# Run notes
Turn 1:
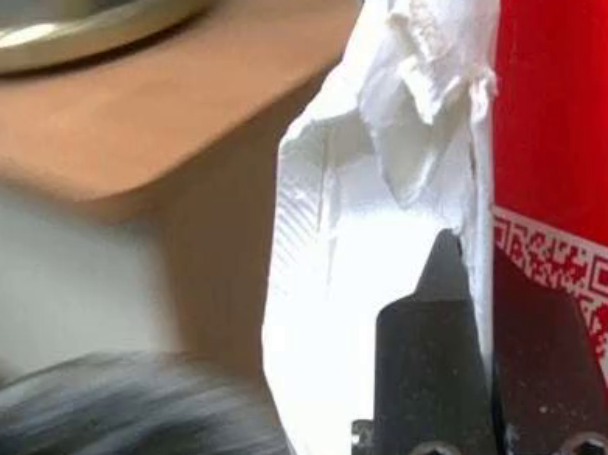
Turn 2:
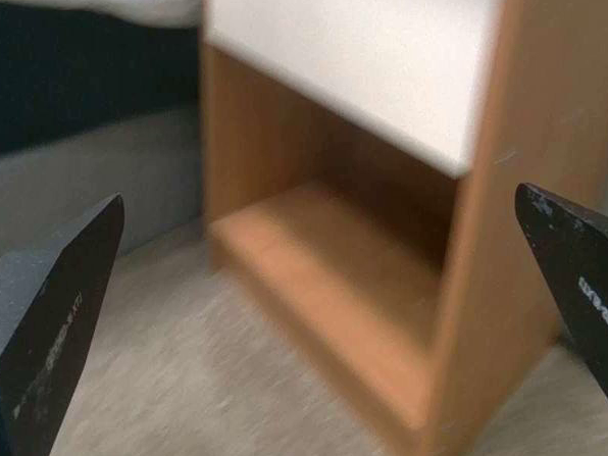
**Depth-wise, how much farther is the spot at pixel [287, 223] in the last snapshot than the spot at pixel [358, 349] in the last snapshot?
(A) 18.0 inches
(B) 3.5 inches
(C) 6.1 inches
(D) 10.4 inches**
(C) 6.1 inches

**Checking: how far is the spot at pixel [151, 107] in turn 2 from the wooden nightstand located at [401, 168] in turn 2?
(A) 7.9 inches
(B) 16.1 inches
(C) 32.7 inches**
(B) 16.1 inches

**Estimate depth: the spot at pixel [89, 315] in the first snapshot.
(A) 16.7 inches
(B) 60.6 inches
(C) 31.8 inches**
(A) 16.7 inches

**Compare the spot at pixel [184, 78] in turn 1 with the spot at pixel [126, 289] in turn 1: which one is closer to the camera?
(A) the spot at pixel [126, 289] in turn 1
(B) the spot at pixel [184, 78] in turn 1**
(A) the spot at pixel [126, 289] in turn 1

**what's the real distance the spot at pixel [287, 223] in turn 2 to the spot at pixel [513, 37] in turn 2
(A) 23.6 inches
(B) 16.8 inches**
(B) 16.8 inches

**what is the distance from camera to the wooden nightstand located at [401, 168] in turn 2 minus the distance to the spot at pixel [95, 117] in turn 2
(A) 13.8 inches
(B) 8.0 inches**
(B) 8.0 inches

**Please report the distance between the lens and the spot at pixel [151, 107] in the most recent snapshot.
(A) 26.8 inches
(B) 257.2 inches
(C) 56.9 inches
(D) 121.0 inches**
(A) 26.8 inches

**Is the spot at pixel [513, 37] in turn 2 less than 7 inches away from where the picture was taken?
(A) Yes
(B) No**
(B) No

